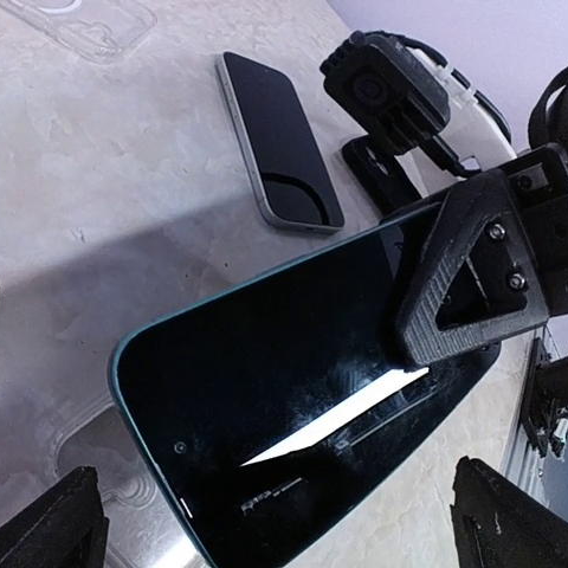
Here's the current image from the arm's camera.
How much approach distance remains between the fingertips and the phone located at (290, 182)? approximately 19.6cm
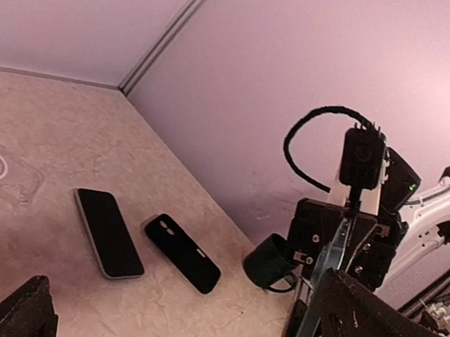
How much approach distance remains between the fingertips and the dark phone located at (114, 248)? approximately 23.9cm
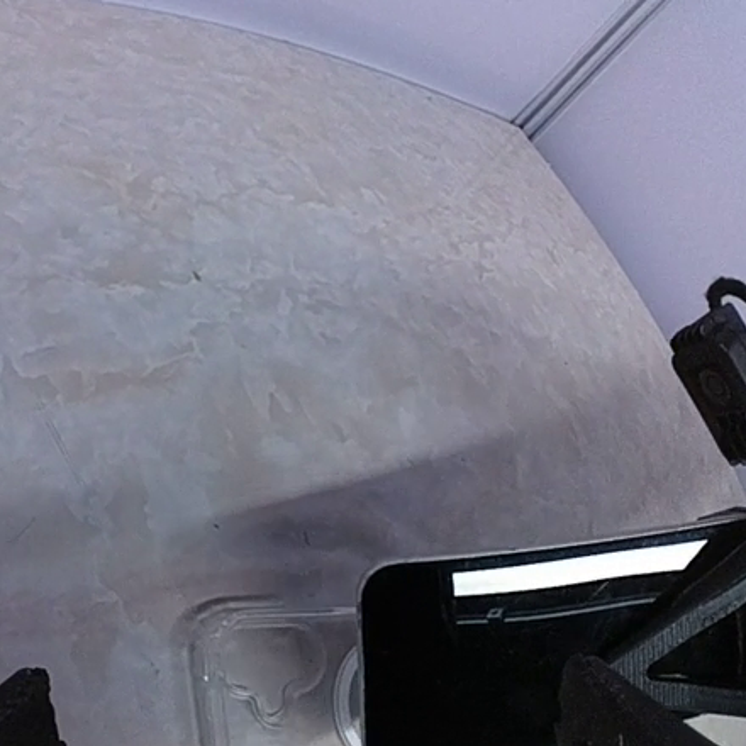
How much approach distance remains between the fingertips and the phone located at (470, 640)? approximately 5.3cm
